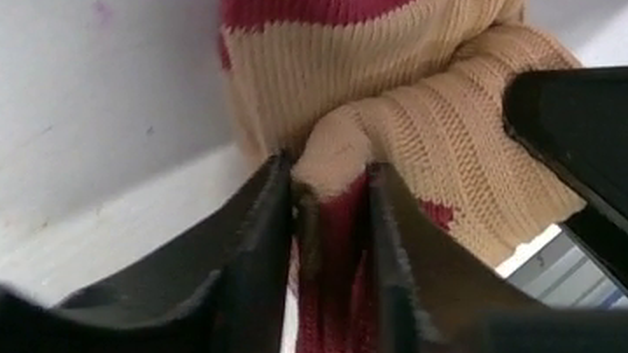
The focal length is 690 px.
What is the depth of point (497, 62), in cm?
16.1
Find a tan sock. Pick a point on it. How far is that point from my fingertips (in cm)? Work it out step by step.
Where the fingertips would meet: pixel (332, 174), depth ≈ 14.9 cm
Tan sock: pixel (378, 44), depth ≈ 14.7 cm
Ahead = object depth - fingertip depth = 14.7 - 14.9 = -0.2 cm
Right of the fingertips ≈ 1.0 cm
Down from the fingertips ≈ -2.8 cm
Total distance = sqrt(ahead^2 + right^2 + down^2) = sqrt((-0.2)^2 + 1.0^2 + (-2.8)^2) = 3.0 cm
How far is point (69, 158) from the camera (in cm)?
13.8
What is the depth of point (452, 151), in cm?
14.7
